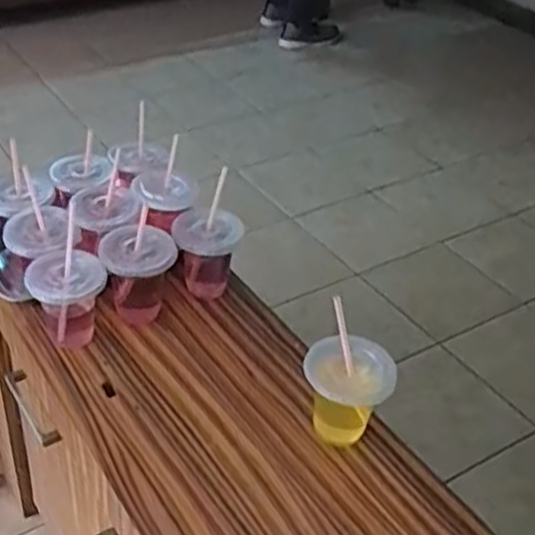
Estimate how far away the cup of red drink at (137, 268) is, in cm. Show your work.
Edges: (136, 224), (136, 325)
True size ~ 12.2 cm
Apparent size = 325 - 224 = 101 px
Focal length ~ 760 px
Distance from the camera = focal length * true size / apparent size = 760 * 12.2 / 101 = 91.8 cm
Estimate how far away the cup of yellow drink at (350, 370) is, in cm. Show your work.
Edges: (339, 296), (339, 446)
True size ~ 15.5 cm
Apparent size = 446 - 296 = 150 px
Distance from the camera = focal length * true size / apparent size = 760 * 15.5 / 150 = 78.5 cm
